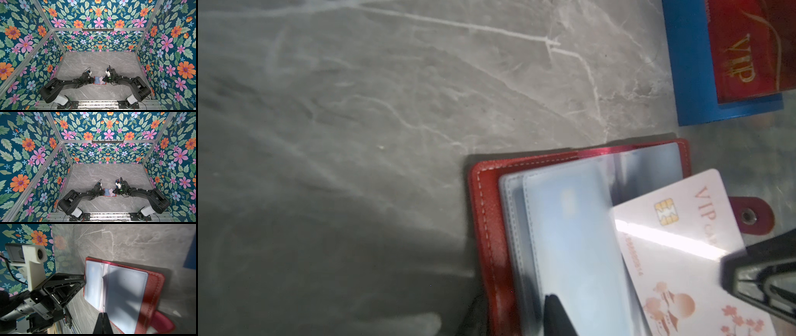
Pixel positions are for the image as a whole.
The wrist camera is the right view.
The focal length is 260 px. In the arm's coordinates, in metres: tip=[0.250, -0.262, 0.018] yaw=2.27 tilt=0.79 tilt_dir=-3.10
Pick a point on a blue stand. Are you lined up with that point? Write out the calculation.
Blue stand: pixel (682, 49)
Spot straight below the gripper: (514, 310)
Gap right in the picture: about 0.133 m
Gap up in the picture: about 0.134 m
Picture right, in the arm's axes = (cos(yaw), sin(yaw)) = (cos(2.27), sin(2.27)) = (-0.644, 0.765)
Picture up, in the arm's axes = (-sin(yaw), cos(yaw)) = (-0.765, -0.644)
Move = gap right * picture right + gap up * picture up = 0.133 * (-0.644, 0.765) + 0.134 * (-0.765, -0.644) = (-0.188, 0.015) m
Target = tip + move = (0.250, -0.262) + (-0.188, 0.015) = (0.062, -0.247) m
Distance to move = sqrt((-0.188)^2 + 0.015^2) = 0.189 m
Lined up (within 0.02 m)? 0.189 >= 0.02, so no
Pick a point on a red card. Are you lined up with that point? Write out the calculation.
Red card: pixel (758, 21)
Spot straight below the gripper: (514, 310)
Gap right in the picture: about 0.161 m
Gap up in the picture: about 0.144 m
Picture right, in the arm's axes = (cos(yaw), sin(yaw)) = (cos(2.27), sin(2.27)) = (-0.644, 0.765)
Picture up, in the arm's axes = (-sin(yaw), cos(yaw)) = (-0.765, -0.644)
Move = gap right * picture right + gap up * picture up = 0.161 * (-0.644, 0.765) + 0.144 * (-0.765, -0.644) = (-0.214, 0.030) m
Target = tip + move = (0.250, -0.262) + (-0.214, 0.030) = (0.036, -0.232) m
Distance to move = sqrt((-0.214)^2 + 0.030^2) = 0.216 m
Lined up (within 0.02 m)? 0.216 >= 0.02, so no
